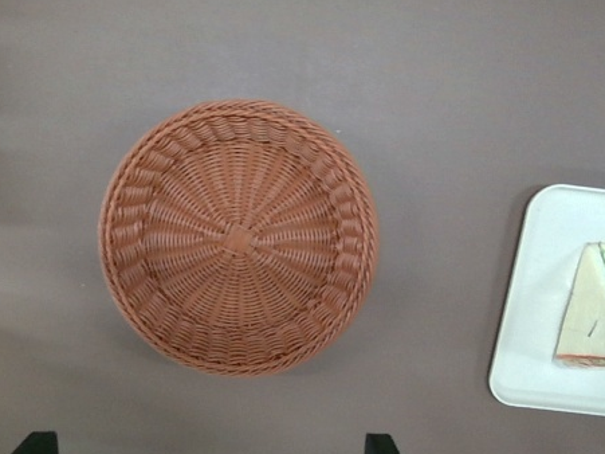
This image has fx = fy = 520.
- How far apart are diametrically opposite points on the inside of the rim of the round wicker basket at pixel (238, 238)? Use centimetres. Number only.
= 27.5
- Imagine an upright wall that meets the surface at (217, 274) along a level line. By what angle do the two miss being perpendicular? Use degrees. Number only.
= 1
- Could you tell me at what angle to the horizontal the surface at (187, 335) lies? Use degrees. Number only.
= 52
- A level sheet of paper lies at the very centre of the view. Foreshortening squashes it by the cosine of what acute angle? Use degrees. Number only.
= 8
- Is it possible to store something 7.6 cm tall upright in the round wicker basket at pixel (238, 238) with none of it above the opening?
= no
